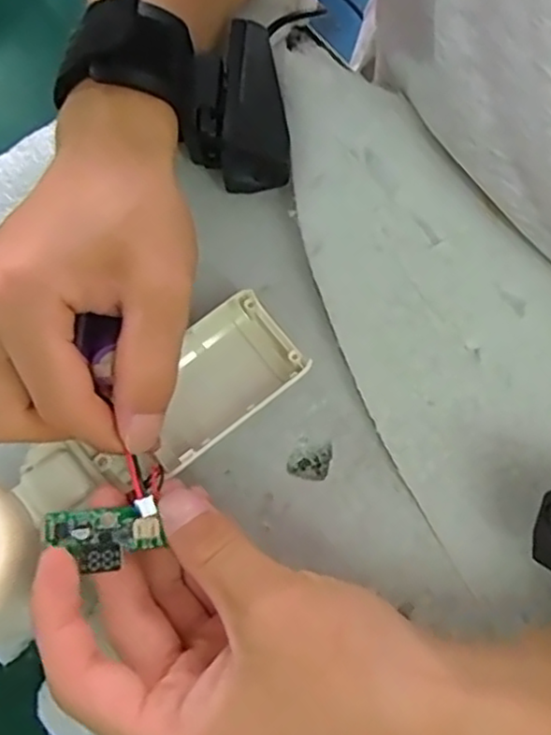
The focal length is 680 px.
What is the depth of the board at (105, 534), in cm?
21.4
